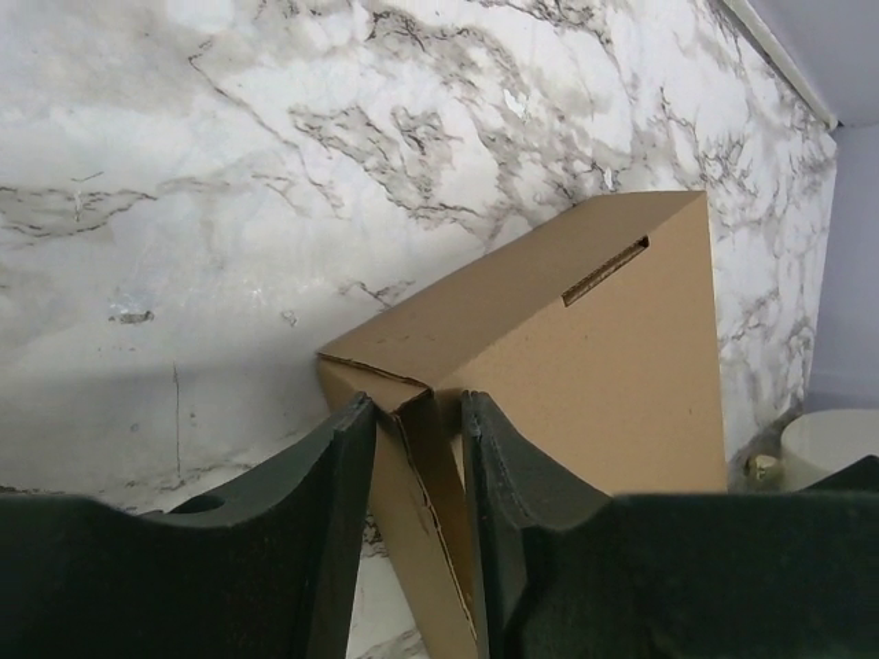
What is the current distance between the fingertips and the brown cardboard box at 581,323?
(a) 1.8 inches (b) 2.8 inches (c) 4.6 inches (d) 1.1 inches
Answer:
(b) 2.8 inches
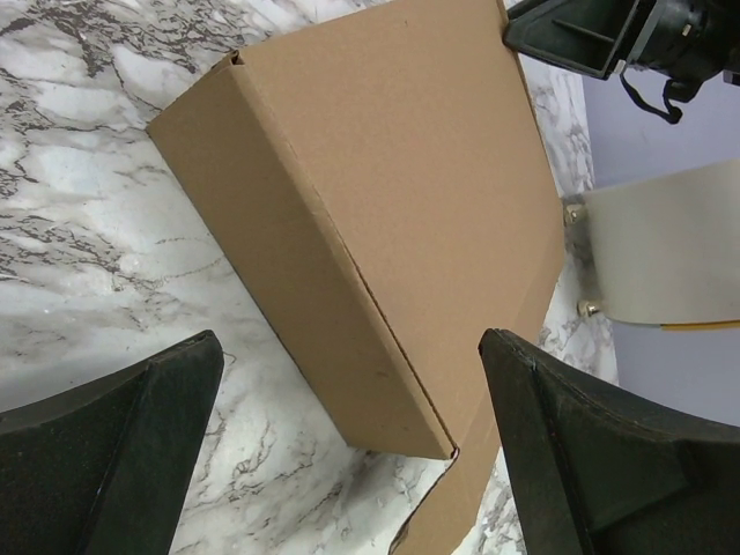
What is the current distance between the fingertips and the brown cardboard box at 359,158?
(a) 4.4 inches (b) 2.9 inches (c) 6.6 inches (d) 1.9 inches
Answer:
(b) 2.9 inches
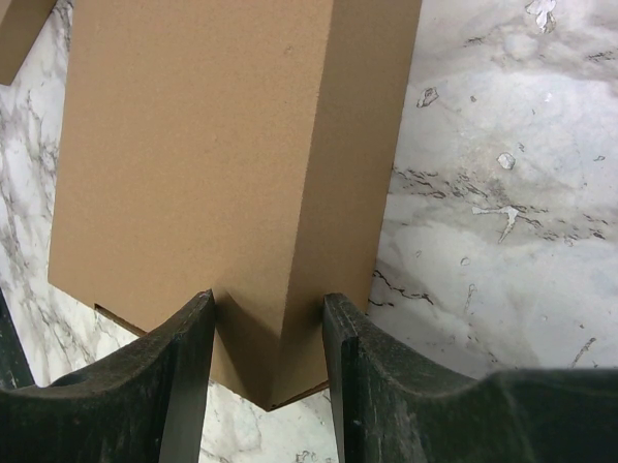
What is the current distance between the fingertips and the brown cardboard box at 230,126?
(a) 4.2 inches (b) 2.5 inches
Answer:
(b) 2.5 inches
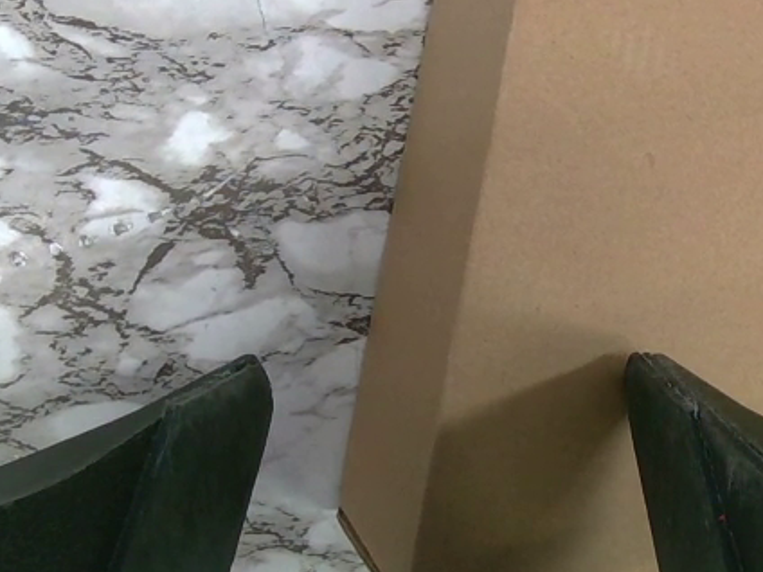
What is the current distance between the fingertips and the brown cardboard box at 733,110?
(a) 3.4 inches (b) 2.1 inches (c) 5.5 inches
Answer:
(a) 3.4 inches
